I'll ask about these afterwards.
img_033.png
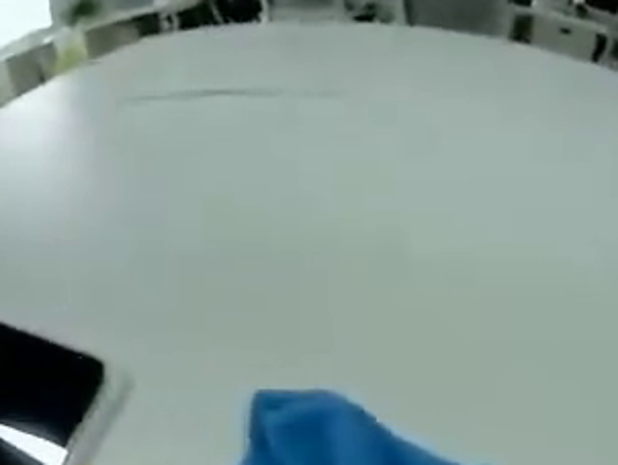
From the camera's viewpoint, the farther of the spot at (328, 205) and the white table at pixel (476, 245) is the spot at (328, 205).
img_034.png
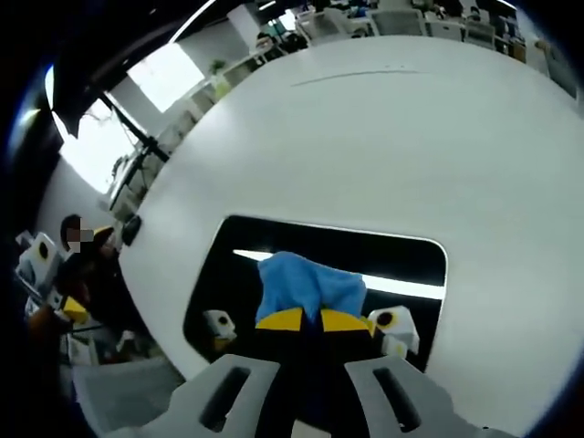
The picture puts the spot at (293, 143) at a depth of 251 mm.
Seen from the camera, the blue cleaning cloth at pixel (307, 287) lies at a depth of 116 mm.
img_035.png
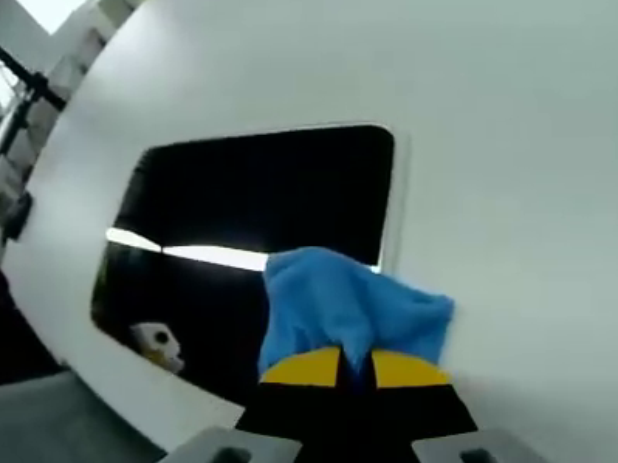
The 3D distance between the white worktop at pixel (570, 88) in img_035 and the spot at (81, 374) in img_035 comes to 421 mm.
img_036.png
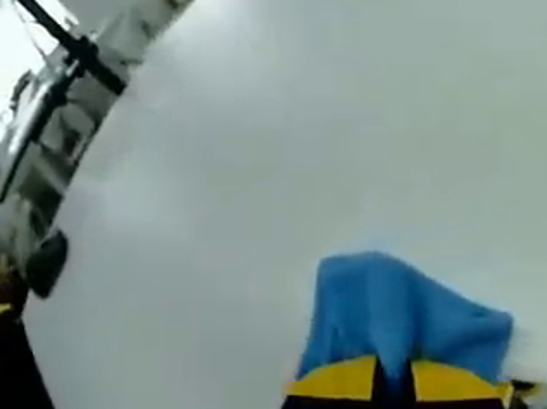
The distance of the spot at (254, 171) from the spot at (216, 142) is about 65 mm.
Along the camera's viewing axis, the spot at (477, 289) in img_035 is 125 mm out.
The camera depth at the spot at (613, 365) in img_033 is 153 mm.
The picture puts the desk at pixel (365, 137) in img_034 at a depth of 205 mm.
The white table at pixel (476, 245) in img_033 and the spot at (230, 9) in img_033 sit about 4341 mm from each other.
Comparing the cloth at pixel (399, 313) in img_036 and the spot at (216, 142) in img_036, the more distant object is the spot at (216, 142) in img_036.
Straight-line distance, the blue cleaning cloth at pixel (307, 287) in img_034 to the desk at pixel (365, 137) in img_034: 183 mm.
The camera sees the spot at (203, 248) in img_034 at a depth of 222 mm.
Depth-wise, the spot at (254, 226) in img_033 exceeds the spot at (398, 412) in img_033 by 105 mm.
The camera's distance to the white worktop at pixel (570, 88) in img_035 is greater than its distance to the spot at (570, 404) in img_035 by 42 mm.
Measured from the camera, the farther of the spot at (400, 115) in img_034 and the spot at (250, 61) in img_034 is the spot at (250, 61) in img_034.
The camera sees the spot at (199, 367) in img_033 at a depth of 167 mm.
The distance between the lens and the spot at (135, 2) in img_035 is 3427 mm.
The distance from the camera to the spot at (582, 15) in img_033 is 2520 mm.
